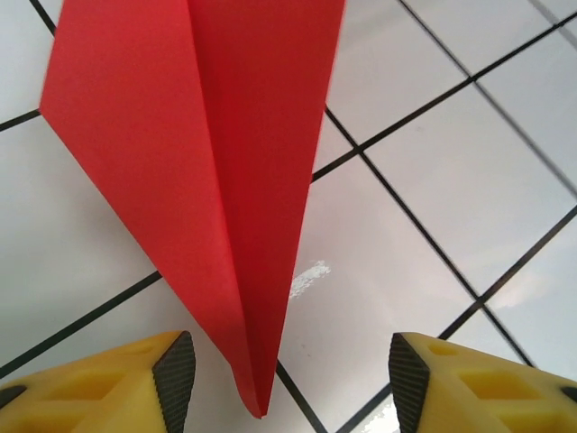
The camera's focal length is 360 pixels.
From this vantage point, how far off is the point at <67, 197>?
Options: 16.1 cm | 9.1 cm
16.1 cm
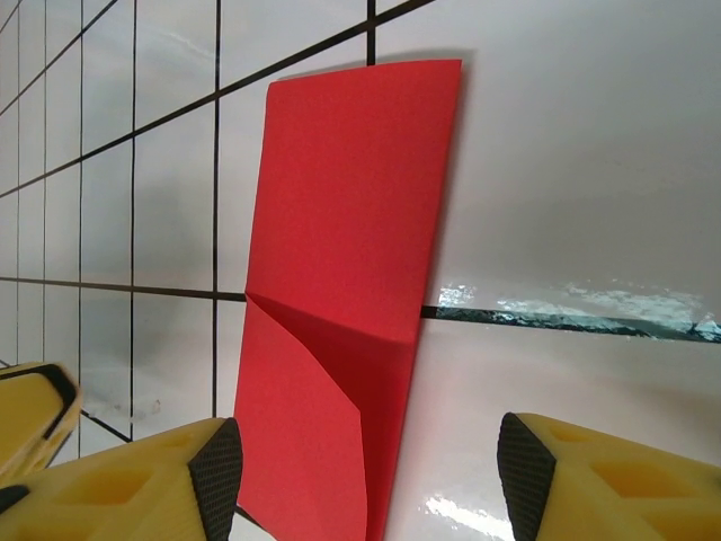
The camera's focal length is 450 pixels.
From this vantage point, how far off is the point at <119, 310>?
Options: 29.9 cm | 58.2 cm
29.9 cm
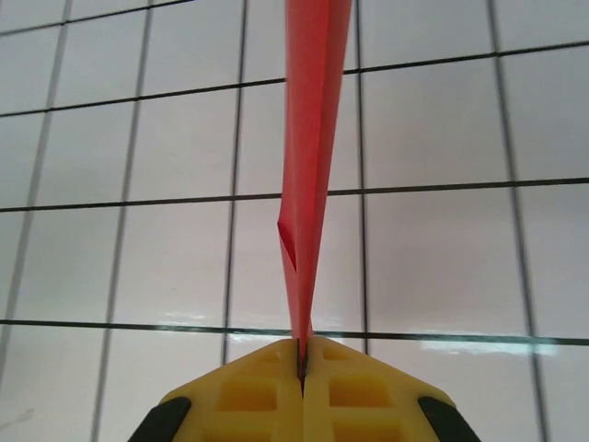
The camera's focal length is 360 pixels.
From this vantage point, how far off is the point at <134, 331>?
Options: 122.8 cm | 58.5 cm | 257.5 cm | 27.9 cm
27.9 cm
